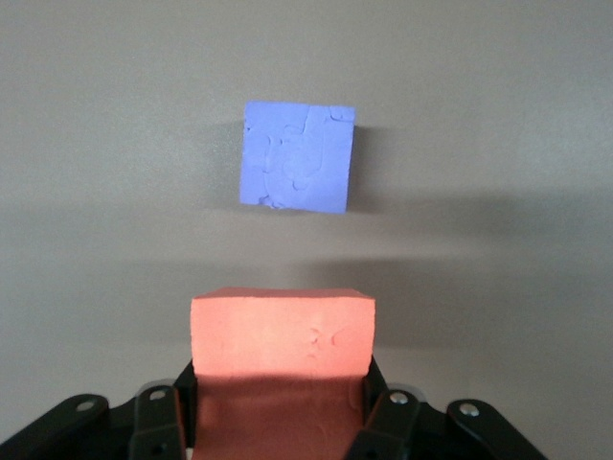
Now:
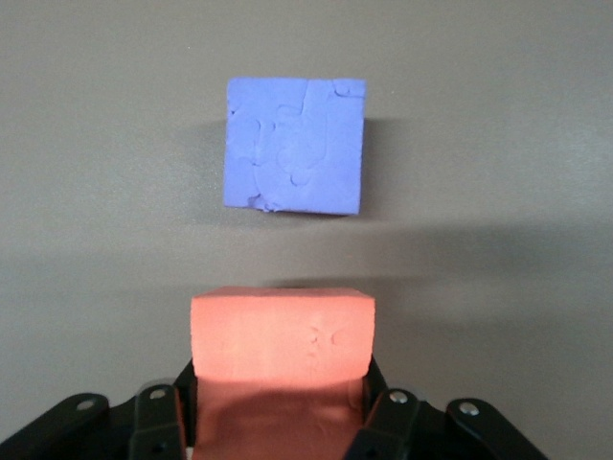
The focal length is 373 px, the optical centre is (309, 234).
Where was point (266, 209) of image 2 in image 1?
[273, 206]
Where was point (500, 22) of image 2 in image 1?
[478, 47]
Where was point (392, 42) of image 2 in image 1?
[384, 60]
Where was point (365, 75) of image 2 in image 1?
[360, 88]
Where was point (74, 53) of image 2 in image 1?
[109, 56]
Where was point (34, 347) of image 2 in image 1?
[80, 303]
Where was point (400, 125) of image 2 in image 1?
[388, 133]
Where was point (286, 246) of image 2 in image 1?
[288, 230]
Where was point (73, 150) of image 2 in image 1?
[109, 142]
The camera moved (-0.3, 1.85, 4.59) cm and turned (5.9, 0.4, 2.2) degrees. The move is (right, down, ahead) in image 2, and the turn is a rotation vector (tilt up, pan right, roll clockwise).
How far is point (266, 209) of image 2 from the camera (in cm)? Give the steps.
Match in image 1: (273, 206)
Lens distortion: small
Corrected for the turn = (273, 206) rotated by (-5.9, -0.4, -2.2) degrees = (270, 246)
Shift in y = 246 - 209 = 37 px
Pixels from centre = 246 - 234 = 12 px
Depth = (focal length · move down - pixels from centre · move ahead) / shift = (373 · 1.85 - 12 · 4.59) / 37 = (690.05 - 55.08) / 37 = 634.97 / 37 = 17.2 cm
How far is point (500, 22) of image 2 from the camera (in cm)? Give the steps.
Match in image 1: (478, 47)
Lens distortion: small
Corrected for the turn = (478, 47) rotated by (-5.9, -0.4, -2.2) degrees = (461, 87)
Shift in y = 87 - 22 = 65 px
Pixels from centre = 87 - 234 = -147 px
Depth = (focal length · move down - pixels from centre · move ahead) / shift = (373 · 1.85 - (-147) · 4.59) / 65 = (690.05 - (-674.73)) / 65 = 1364.78 / 65 = 21.0 cm
